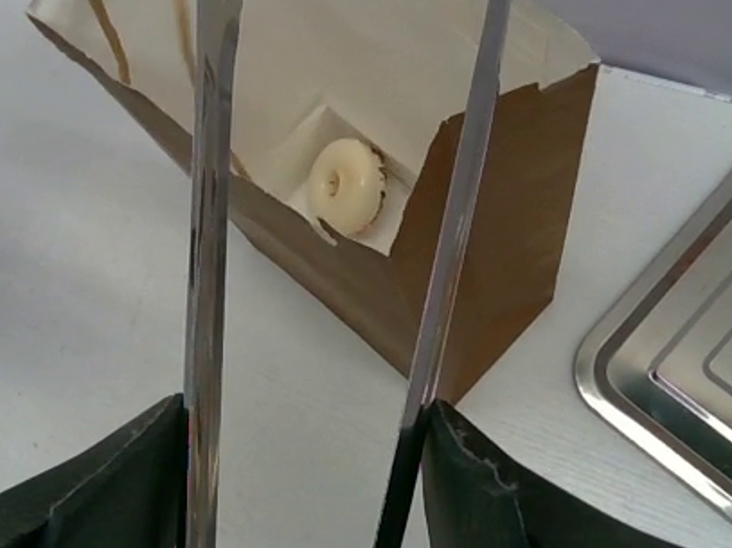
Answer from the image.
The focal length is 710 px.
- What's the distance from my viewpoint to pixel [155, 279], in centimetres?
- about 57.0 centimeters
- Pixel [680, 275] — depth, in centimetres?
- about 47.9 centimeters
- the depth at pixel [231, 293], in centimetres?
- about 55.1 centimeters
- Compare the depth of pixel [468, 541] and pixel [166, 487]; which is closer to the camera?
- pixel [468, 541]
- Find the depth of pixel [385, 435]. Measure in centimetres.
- about 48.9 centimeters
